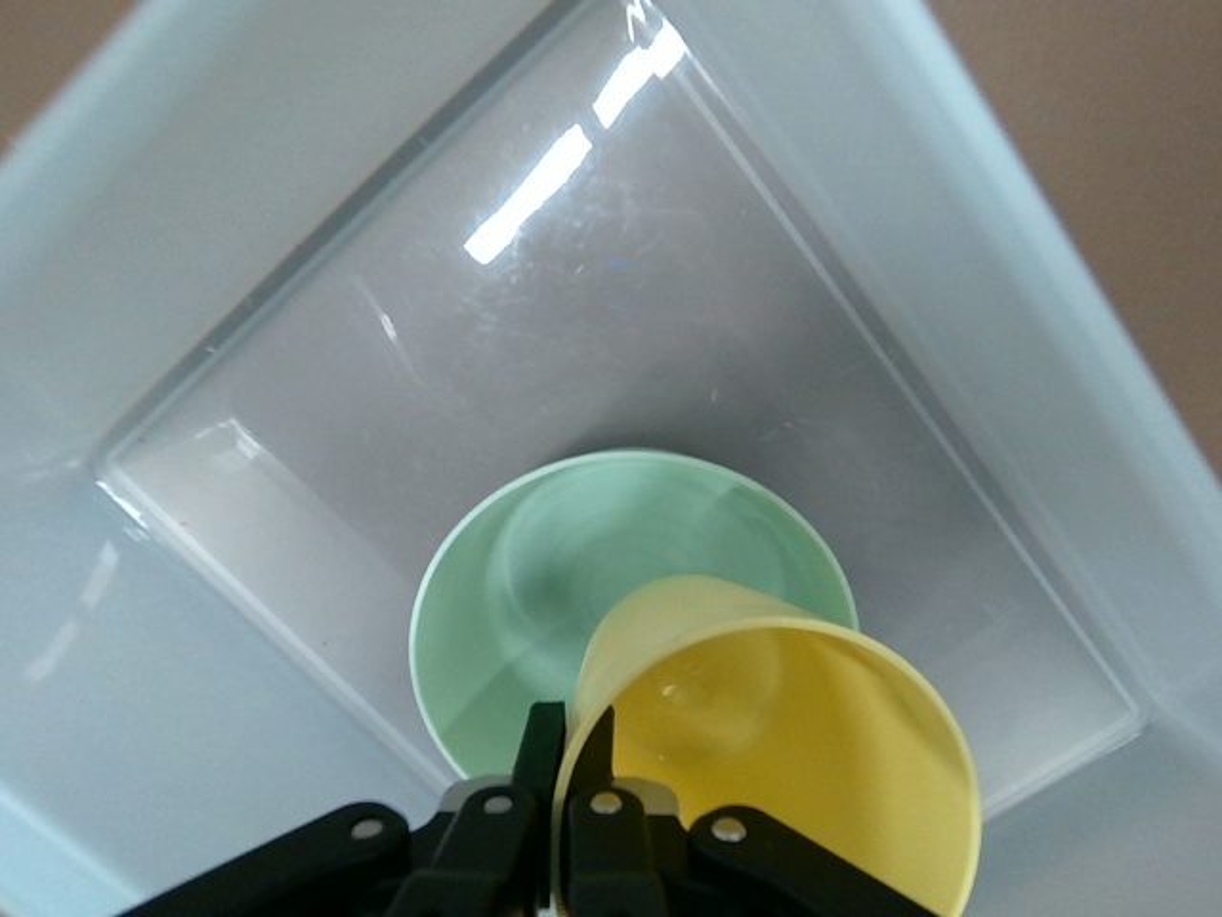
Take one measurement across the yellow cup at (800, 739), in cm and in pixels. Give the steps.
Physical size ≈ 8.0 cm
Endpoints: (576, 687), (976, 781)
Size in pixels = √((976 − 576)² + (781 − 687)²) = 411 px
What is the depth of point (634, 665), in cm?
13.5
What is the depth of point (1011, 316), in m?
0.152
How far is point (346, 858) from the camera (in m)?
0.103
